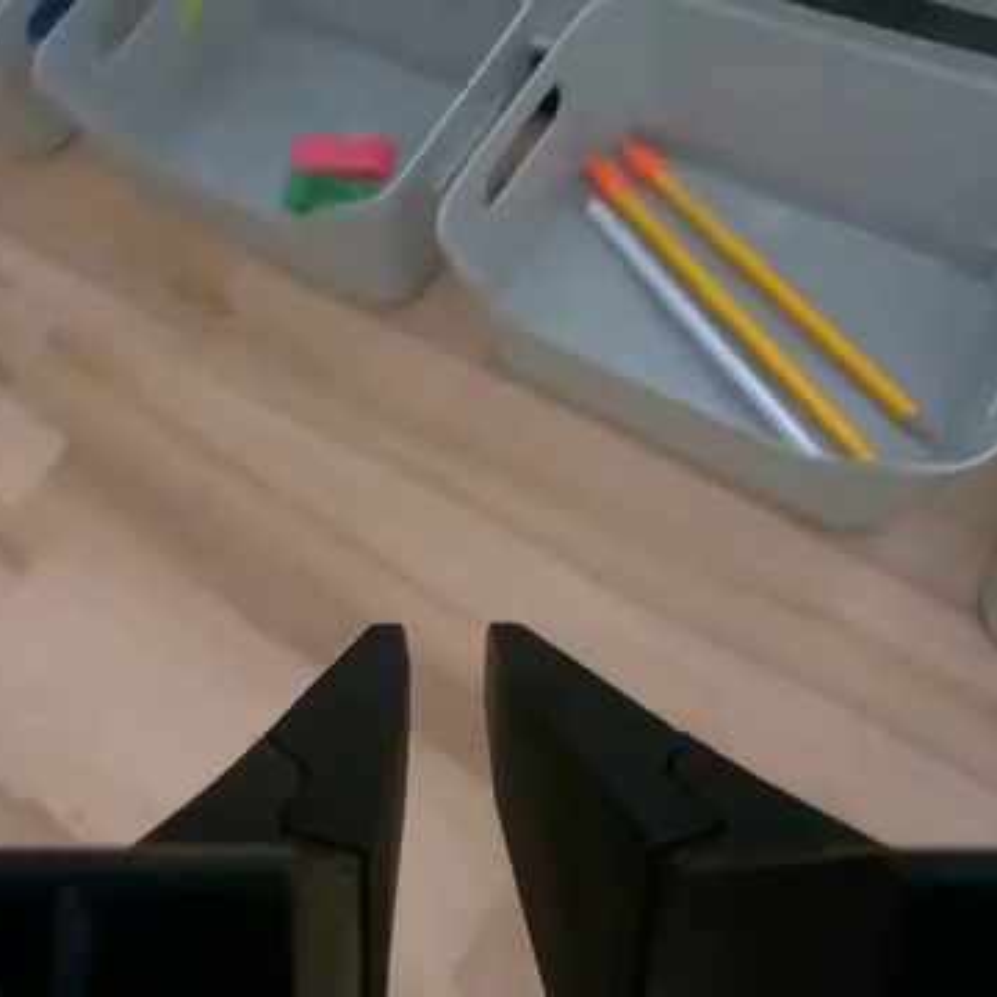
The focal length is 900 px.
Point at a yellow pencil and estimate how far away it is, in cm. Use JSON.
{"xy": [646, 164], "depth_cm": 39.4}
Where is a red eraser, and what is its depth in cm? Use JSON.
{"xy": [358, 156], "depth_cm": 43.3}
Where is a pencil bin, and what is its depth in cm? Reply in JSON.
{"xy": [929, 192], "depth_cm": 33.7}
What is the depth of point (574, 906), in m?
0.076
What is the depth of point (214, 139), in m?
0.465
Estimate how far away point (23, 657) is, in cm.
38.9
